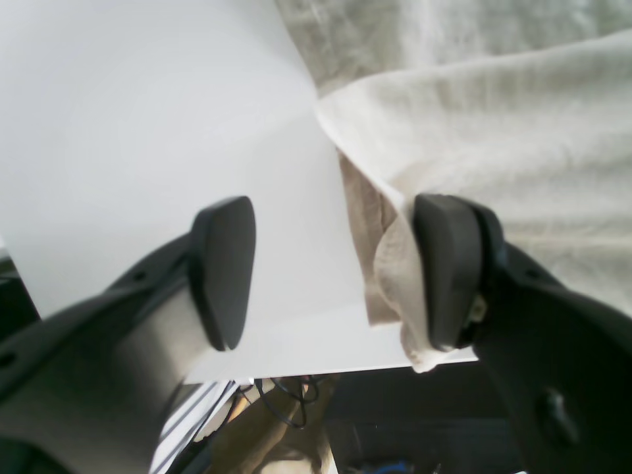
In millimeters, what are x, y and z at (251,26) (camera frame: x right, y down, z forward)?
(-31, -104, 180)

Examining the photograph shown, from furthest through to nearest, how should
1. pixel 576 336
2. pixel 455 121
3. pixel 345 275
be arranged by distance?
pixel 345 275 > pixel 455 121 > pixel 576 336

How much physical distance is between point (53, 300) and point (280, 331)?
0.232 metres

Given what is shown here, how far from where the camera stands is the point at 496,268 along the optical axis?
75 mm

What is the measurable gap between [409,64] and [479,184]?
55 millimetres

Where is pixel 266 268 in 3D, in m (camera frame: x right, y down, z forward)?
(-0.029, 0.019, 0.217)

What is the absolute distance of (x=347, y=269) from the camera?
0.193 m

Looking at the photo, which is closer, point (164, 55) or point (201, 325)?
point (201, 325)

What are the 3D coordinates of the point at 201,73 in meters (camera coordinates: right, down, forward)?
(-0.062, -0.089, 0.200)

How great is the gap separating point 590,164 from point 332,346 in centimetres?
15.6

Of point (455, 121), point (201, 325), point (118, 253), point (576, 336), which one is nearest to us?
point (576, 336)

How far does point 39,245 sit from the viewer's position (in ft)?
1.032

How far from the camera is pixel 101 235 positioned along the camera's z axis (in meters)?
0.276

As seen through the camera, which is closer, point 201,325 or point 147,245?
point 201,325

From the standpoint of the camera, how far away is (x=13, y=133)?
288mm

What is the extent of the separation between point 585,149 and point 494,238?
8.4cm

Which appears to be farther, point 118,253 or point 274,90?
point 118,253

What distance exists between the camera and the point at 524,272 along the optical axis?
73 millimetres

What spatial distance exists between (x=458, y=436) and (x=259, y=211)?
0.447 m

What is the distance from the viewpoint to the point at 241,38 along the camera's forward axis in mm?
184

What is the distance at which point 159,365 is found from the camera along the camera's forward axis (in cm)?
7.8

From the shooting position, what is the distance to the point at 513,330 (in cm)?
7.3

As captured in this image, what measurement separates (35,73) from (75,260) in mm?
137
